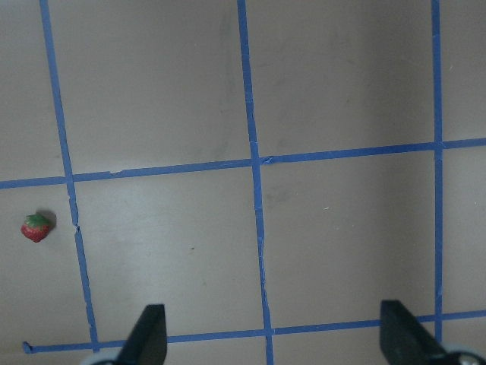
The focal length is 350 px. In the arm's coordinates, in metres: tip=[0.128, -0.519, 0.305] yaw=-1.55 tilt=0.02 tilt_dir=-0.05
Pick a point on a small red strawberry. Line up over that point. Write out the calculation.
Small red strawberry: at (36, 227)
Going straight down, the gripper lands at: (255, 208)
Gap right in the picture ≈ -0.276 m
Gap up in the picture ≈ -0.014 m
Picture right, in the arm's axes = (cos(yaw), sin(yaw)) = (cos(-1.55), sin(-1.55)) = (0.021, -1.000)
Picture up, in the arm's axes = (-sin(yaw), cos(yaw)) = (1.000, 0.021)
Move = gap right × picture right + gap up × picture up = -0.276 × (0.021, -1.000) + (-0.014) × (1.000, 0.021) = (-0.020, 0.276) m
Goal = tip + move = (0.128, -0.519) + (-0.020, 0.276) = (0.108, -0.243) m
Length of the move = √((-0.020)² + 0.276²) = 0.277 m
Lined up already (within 0.02 m)? 0.277 ≥ 0.02, so no
